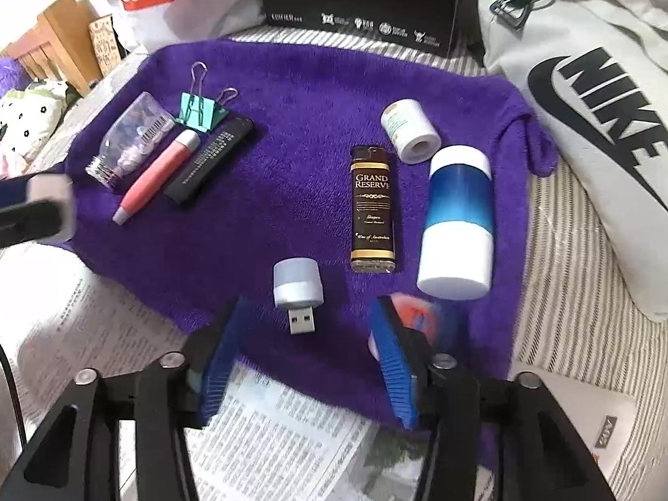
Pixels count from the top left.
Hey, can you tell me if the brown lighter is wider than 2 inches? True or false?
False.
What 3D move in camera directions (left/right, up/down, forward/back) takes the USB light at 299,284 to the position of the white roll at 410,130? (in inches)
Right by 2.5 inches, up by 3.2 inches and forward by 1.1 inches.
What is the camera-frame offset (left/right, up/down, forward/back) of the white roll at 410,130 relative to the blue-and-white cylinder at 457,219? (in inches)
Left by 0.3 inches, up by 2.1 inches and forward by 1.5 inches.
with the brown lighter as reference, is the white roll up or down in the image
Up.
